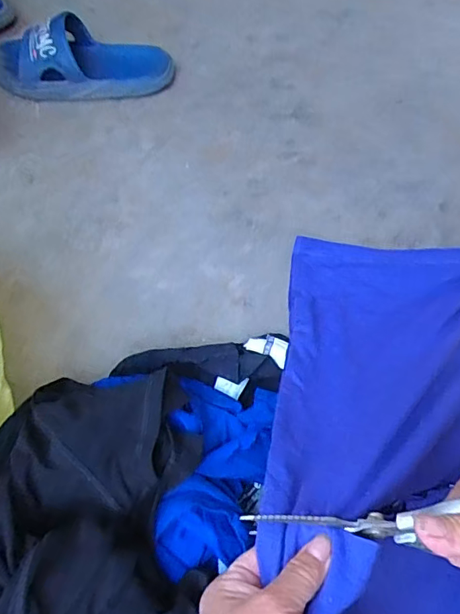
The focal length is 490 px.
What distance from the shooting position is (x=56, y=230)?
1.986 ft

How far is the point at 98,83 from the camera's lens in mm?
701

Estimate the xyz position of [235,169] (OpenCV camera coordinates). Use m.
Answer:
(0.008, -0.187, 0.659)

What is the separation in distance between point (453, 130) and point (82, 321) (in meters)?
0.581

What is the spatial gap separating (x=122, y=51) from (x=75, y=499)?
632 millimetres

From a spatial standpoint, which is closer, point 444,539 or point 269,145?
point 444,539

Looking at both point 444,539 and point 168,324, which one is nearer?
point 444,539

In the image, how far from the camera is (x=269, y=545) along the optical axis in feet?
1.008

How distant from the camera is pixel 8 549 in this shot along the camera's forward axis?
348mm

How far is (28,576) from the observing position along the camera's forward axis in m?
0.323

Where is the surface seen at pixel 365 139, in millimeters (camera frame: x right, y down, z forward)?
(195, -241, 690)

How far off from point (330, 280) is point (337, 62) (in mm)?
422

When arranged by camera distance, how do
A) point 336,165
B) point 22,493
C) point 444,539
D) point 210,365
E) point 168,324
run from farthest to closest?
point 336,165 > point 168,324 > point 210,365 > point 22,493 > point 444,539

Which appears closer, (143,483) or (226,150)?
(143,483)

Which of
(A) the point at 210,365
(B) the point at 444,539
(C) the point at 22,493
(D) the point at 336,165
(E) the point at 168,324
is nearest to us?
(B) the point at 444,539

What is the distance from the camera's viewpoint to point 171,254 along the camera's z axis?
0.596m

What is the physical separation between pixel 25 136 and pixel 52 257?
218 millimetres

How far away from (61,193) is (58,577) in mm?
454

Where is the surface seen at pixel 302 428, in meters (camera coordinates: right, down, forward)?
(0.059, 0.098, 0.401)

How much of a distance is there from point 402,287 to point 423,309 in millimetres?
35

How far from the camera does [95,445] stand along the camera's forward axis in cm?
38.7

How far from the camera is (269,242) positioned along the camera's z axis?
1.985 ft

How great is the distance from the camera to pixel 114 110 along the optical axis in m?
0.706
